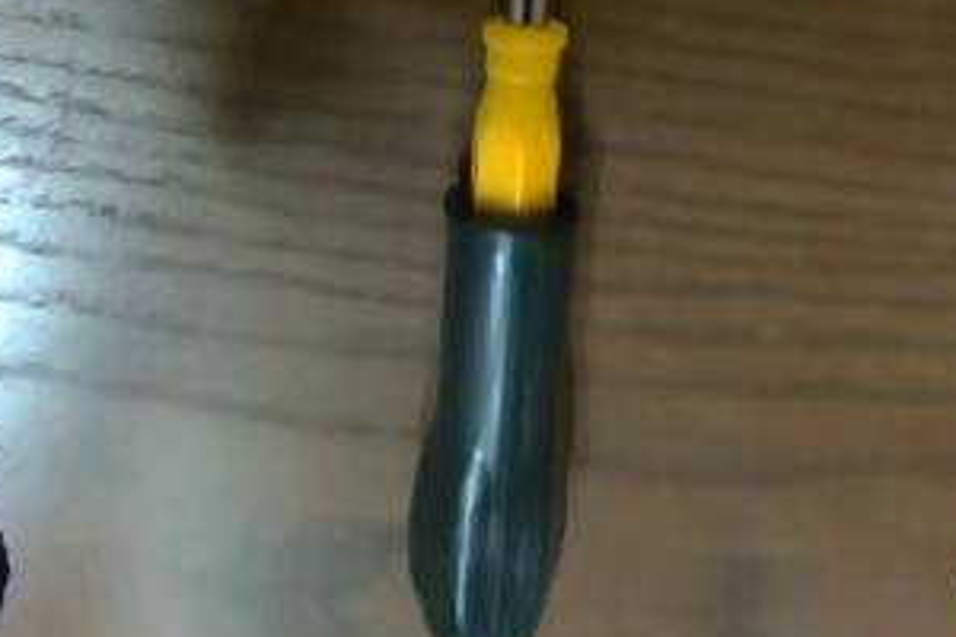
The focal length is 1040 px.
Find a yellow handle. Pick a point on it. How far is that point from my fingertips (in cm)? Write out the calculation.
Where the fingertips would meet: at (476, 553), depth: about 9.5 cm
Yellow handle: at (521, 148), depth: about 12.9 cm
Forward = object depth - fingertip depth = 12.9 - 9.5 = 3.4 cm
Right of the fingertips: about 0.6 cm
Down from the fingertips: about -3.8 cm
Straight-line distance = sqrt(forward^2 + right^2 + down^2) = sqrt(3.4^2 + 0.6^2 + (-3.8)^2) = 5.1 cm
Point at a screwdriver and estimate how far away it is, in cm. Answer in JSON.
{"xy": [492, 466], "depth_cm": 14.3}
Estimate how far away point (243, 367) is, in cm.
15.1
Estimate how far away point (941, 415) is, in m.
0.17
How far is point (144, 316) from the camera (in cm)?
14.5
